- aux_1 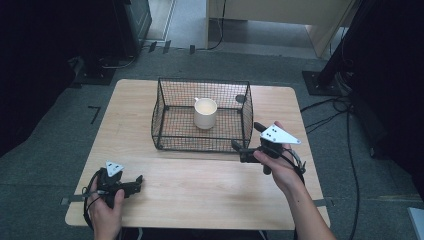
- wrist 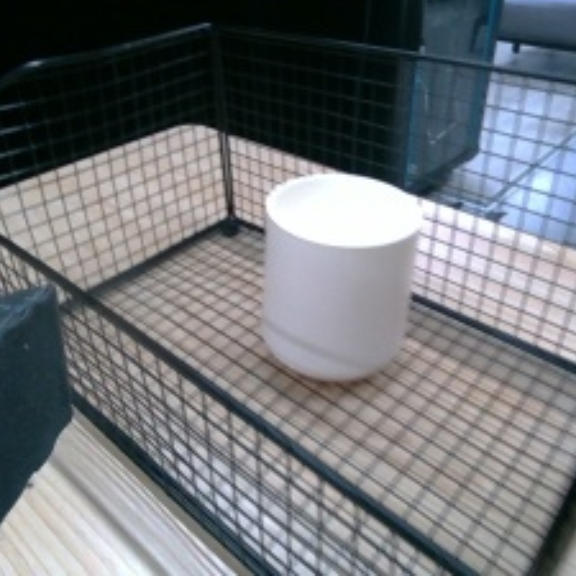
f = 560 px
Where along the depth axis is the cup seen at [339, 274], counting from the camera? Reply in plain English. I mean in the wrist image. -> Roughly 26.4 cm.
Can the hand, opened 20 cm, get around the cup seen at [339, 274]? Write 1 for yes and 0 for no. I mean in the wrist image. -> 1
